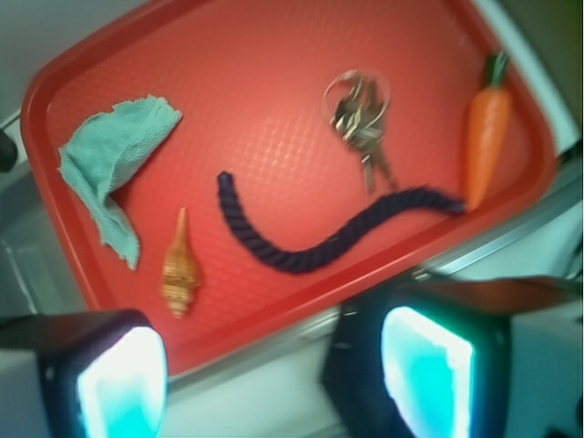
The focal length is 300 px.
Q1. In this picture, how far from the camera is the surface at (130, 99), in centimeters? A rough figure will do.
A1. Looking through the camera, the surface at (130, 99) is about 26 cm away.

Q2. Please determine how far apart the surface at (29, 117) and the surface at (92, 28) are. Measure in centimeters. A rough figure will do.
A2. From the surface at (29, 117) to the surface at (92, 28) it is 10 cm.

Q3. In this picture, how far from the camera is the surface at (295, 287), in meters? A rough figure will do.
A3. Relative to the camera, the surface at (295, 287) sits at a depth of 0.24 m.

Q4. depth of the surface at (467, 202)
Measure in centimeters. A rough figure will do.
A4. The surface at (467, 202) is at a depth of 23 cm.

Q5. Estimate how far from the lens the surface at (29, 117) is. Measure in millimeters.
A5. The distance from the camera to the surface at (29, 117) is 259 mm.

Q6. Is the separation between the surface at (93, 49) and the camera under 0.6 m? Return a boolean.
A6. true

